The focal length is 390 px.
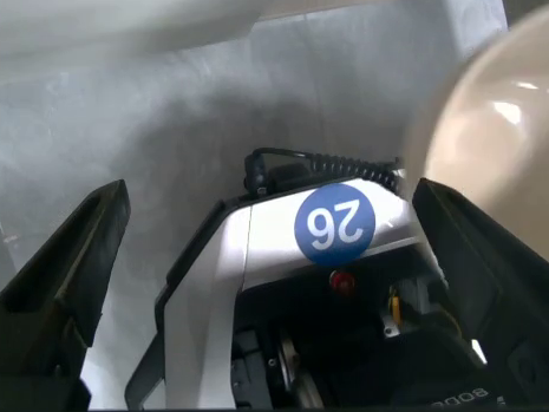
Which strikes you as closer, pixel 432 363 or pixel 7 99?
pixel 432 363

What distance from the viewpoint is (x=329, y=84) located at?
0.663m

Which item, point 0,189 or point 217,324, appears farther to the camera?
point 0,189

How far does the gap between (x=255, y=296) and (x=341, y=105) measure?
386 millimetres

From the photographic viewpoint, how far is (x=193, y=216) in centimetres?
64.9

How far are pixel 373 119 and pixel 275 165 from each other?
311 mm

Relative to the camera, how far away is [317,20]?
0.639m

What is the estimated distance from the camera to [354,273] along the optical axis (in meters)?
0.465

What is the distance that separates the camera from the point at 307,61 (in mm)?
647

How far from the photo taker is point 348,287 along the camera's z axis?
0.461 m

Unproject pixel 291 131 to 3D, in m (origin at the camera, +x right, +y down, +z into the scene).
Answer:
(0.026, -0.127, 0.662)

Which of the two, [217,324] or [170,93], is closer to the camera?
[217,324]

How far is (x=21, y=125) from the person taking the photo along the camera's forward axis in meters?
0.558

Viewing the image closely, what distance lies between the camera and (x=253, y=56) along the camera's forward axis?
624mm

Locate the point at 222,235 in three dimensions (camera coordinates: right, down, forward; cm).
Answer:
(-5.8, 3.3, 41.8)

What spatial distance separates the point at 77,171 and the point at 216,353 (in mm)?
369

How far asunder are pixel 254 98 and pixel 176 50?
0.471ft

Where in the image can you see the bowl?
(530, 124)
